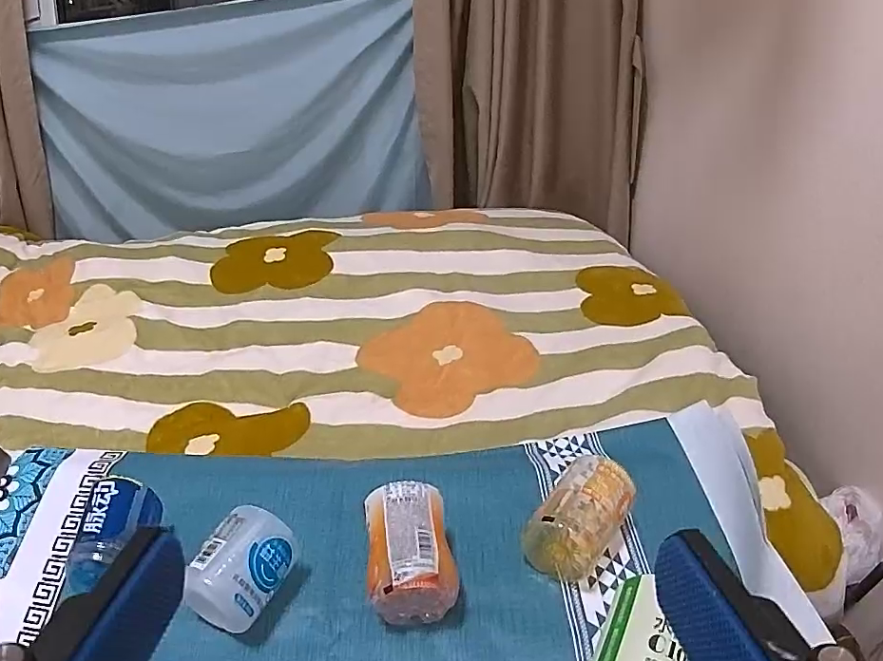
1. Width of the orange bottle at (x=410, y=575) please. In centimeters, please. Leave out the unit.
5.2
